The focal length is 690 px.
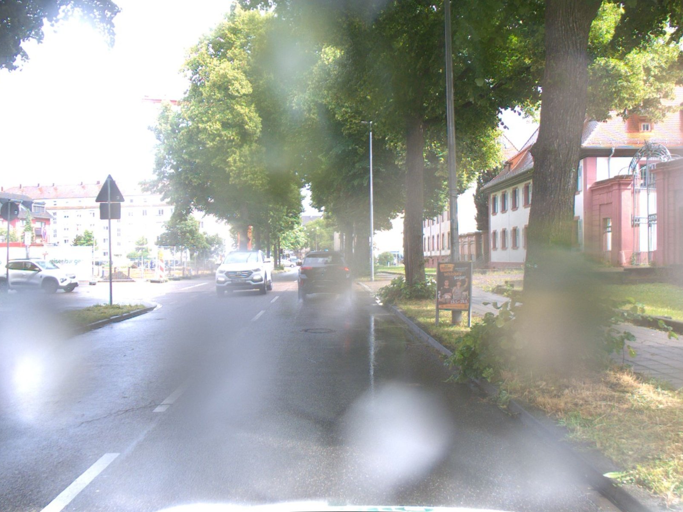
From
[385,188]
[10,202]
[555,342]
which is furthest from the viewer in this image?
[385,188]

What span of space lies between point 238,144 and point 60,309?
24.6 m

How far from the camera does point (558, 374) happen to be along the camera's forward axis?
23.8 feet

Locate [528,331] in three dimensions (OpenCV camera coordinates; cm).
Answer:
(188, 73, 692)

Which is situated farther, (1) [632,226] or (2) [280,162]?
(2) [280,162]

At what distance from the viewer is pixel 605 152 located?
3883 cm

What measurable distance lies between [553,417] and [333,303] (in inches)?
620

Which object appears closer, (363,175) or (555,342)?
(555,342)

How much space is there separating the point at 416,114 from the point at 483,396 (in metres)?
12.7

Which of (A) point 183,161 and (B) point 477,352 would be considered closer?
(B) point 477,352

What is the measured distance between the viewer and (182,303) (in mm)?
22695

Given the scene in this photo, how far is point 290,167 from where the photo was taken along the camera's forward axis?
56.3 meters

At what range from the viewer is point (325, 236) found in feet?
70.7

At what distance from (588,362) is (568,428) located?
2.21 meters

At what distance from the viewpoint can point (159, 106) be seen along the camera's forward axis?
44858 mm

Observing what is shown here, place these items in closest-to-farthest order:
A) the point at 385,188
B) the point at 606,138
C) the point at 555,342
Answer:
the point at 555,342
the point at 606,138
the point at 385,188

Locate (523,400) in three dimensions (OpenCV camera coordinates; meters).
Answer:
(1.78, 1.35, 6.76)

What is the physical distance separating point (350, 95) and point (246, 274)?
28.0ft

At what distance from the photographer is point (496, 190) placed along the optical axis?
5919 centimetres

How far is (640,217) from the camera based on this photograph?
3916 cm

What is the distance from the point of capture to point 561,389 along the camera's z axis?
690 centimetres

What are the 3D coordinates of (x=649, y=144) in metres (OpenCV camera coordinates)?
(14.95, -5.17, 33.39)

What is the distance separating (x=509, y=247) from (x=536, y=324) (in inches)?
1964
